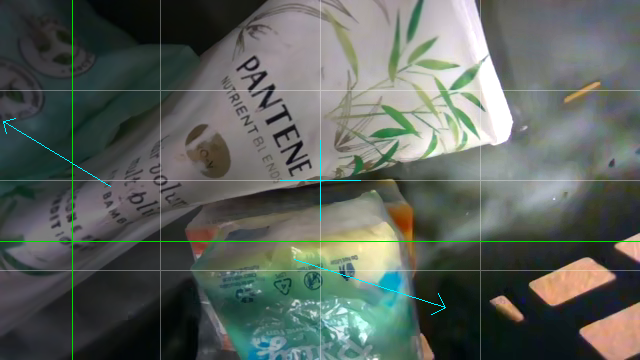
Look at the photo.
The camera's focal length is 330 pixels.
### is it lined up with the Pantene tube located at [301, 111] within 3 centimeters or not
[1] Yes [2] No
2

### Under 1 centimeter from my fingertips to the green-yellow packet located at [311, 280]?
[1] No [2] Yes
1

